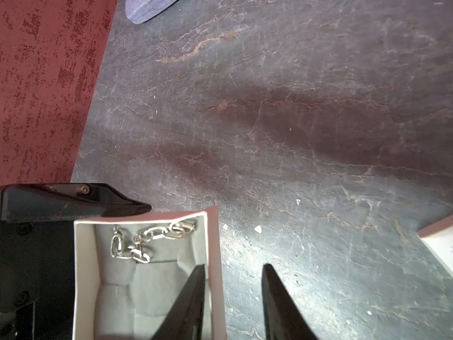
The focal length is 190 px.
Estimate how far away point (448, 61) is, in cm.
16.7
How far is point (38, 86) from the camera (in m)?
0.46
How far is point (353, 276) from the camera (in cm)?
19.0
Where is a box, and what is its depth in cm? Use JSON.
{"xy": [126, 291], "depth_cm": 10.8}
